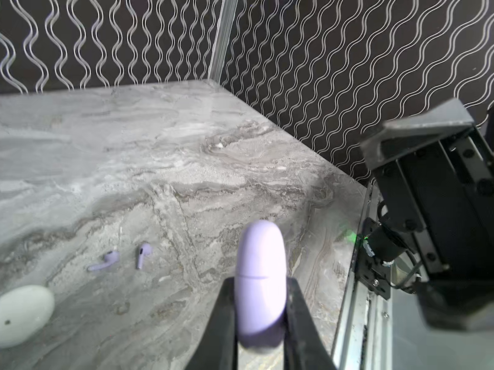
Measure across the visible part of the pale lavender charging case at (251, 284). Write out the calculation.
Actual size ~ 1.9 cm
Opposite edges: (234, 284), (285, 285)
Apparent size = sqrt((285 - 234)**2 + (285 - 284)**2) = 51 px
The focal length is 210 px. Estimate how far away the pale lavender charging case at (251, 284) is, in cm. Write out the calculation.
Depth = focal length * actual size / apparent size = 210 * 1.9 / 51 = 7.8 cm
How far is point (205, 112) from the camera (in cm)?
63.9
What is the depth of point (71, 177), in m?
0.331
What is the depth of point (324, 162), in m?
0.705
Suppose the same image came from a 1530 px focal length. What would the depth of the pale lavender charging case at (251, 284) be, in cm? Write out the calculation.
Depth = focal length * actual size / apparent size = 1530 * 1.9 / 51 = 57.0 cm
